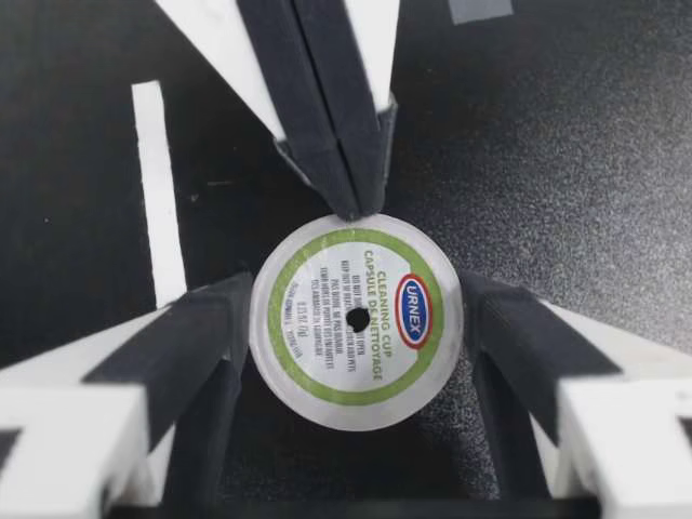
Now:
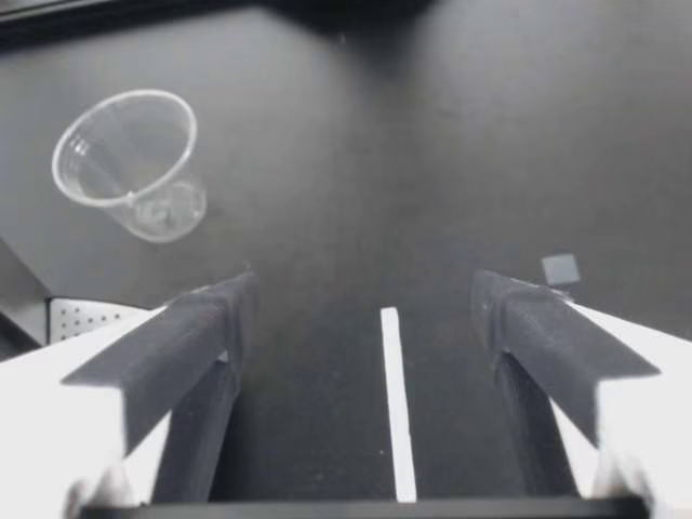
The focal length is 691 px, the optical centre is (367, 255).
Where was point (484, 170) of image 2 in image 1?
out of view
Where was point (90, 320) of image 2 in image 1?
out of view
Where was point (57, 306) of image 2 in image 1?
out of view
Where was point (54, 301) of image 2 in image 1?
out of view
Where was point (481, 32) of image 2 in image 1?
out of view
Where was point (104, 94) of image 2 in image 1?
out of view
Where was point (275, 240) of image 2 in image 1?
out of view
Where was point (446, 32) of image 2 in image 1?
out of view
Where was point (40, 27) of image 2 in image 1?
out of view
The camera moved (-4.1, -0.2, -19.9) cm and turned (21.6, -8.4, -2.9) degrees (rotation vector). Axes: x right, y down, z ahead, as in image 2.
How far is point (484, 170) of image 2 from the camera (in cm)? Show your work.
Same point in image 1: out of view, so can't triangulate
Depth ≈ 45.2 cm
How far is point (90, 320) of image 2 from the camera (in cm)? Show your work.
Same point in image 1: out of view, so can't triangulate
Depth ≈ 40.6 cm
